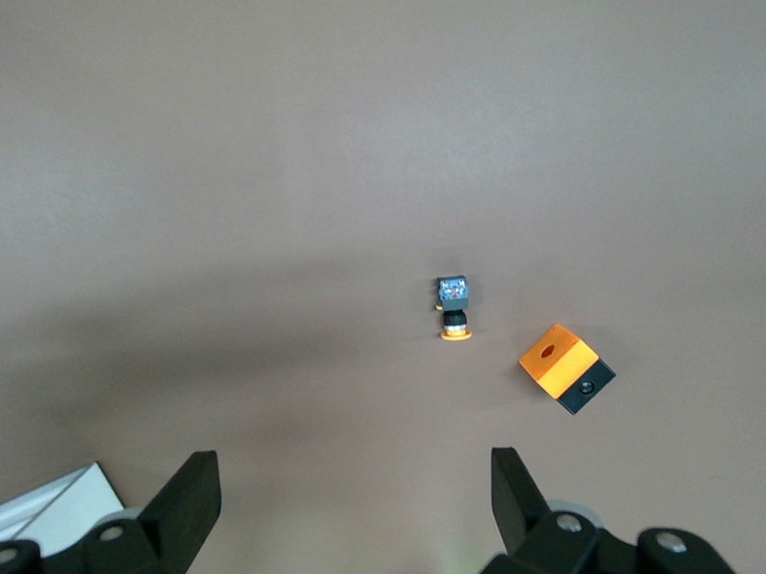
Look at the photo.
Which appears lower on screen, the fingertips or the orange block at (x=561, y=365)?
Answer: The fingertips
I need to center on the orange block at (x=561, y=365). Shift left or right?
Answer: right
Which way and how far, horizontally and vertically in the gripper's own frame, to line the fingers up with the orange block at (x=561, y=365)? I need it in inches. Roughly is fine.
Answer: 9 to the right, then 3 down
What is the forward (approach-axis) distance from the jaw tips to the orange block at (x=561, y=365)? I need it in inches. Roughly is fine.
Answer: 14
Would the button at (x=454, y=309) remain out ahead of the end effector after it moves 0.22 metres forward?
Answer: Yes
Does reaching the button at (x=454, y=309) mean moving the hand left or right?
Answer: right
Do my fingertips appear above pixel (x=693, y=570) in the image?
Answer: Yes
